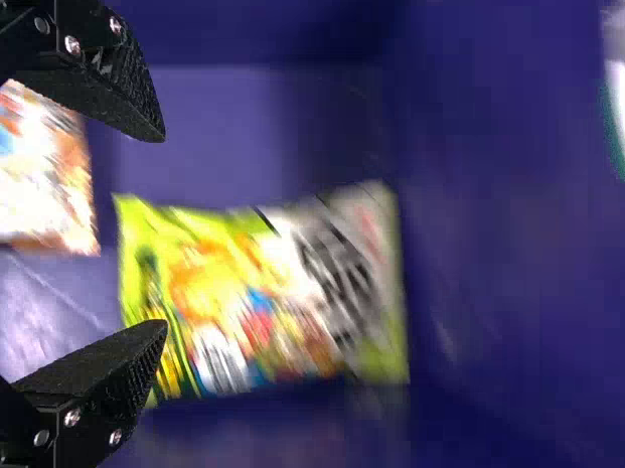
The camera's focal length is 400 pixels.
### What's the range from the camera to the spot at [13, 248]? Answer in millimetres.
312mm

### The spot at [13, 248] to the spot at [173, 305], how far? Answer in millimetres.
135mm

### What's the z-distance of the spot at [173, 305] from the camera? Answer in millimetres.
307mm

